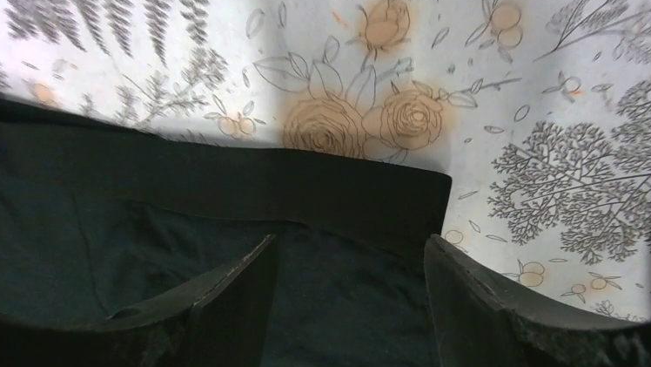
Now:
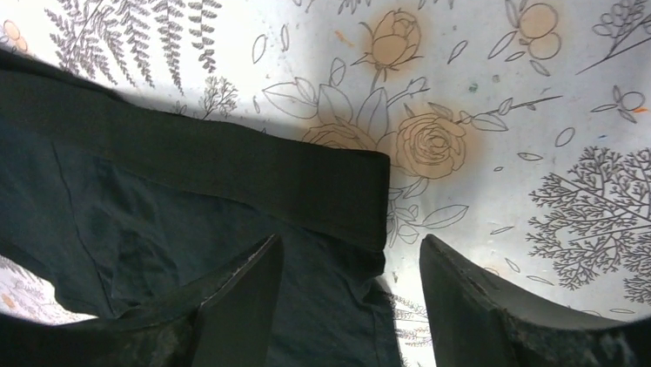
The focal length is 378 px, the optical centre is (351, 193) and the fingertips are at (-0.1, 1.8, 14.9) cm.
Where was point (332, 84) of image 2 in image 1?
[325, 60]
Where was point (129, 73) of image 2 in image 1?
[102, 40]
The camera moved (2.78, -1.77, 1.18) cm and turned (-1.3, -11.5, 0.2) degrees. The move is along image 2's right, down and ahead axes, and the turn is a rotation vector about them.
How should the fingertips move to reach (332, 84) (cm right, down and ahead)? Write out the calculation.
Match in image 1: (325, 60)
Lens distortion: small
Without the rotation = (325, 60) rotated by (1.3, 11.5, -0.2) degrees = (401, 49)
Shift in x = 401 - 332 = 69 px
Pixels from centre = 401 - 351 = 50 px
Depth = (focal length × move right - pixels from centre × move ahead) / shift = (378 × 2.78 - 50 × 1.18) / 69 = (1050.84 - 59) / 69 = 991.84 / 69 = 14.4 cm
Right of the camera = (x - centre x) × depth / focal length = (332 - 351) × 14.4 / 378 = -0.7 cm
Down from the camera = (y - centre y) × depth / focal length = (84 - 193) × 14.4 / 378 = -4.2 cm
From the fingertips = (right, down, depth) - fingertips = (-0.7, -4.2, 14.4) - (-0.1, 1.8, 14.9) = (-0.6, -6.0, -0.5) cm
Between the fingers? no
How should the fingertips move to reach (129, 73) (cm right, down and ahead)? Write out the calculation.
Match in image 1: (102, 40)
Lens distortion: small
Without the rotation = (102, 40) rotated by (1.3, 11.5, -0.2) degrees = (197, 47)
Shift in x = 197 - 129 = 68 px
Pixels from centre = 197 - 351 = -154 px
Depth = (focal length × move right - pixels from centre × move ahead) / shift = (378 × 2.78 - (-154) × 1.18) / 68 = (1050.84 - (-181.72)) / 68 = 1232.56 / 68 = 18.1 cm
Right of the camera ≈ -10.8 cm
Down from the camera ≈ -5.8 cm
From the fingertips = (right, down, depth) - fingertips = (-10.8, -5.8, 18.1) - (-0.1, 1.8, 14.9) = (-10.7, -7.6, 3.2) cm
Between the fingers? no
